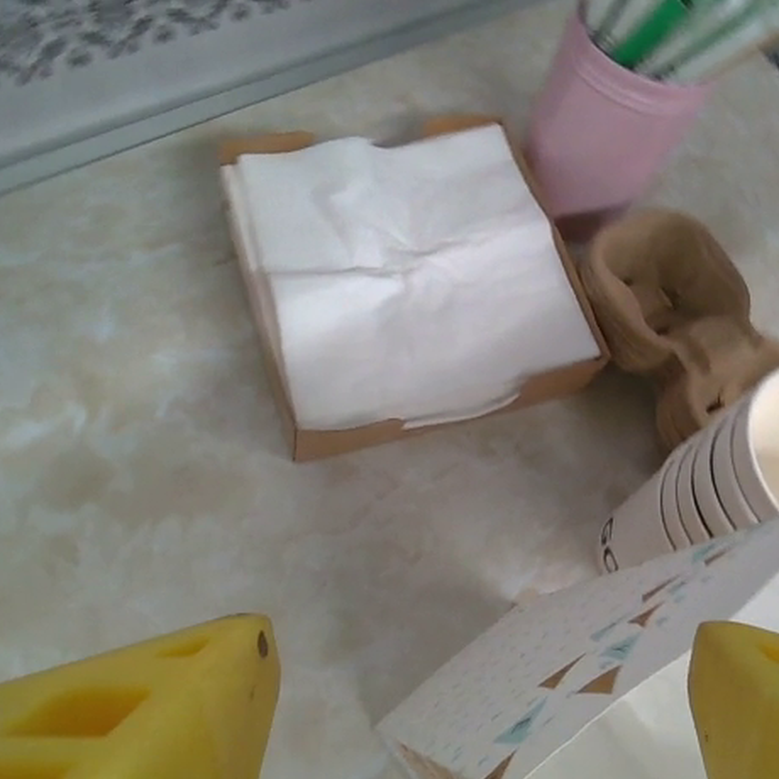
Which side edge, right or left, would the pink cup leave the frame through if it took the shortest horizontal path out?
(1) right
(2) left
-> 1
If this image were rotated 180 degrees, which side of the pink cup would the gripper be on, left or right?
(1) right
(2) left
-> 1
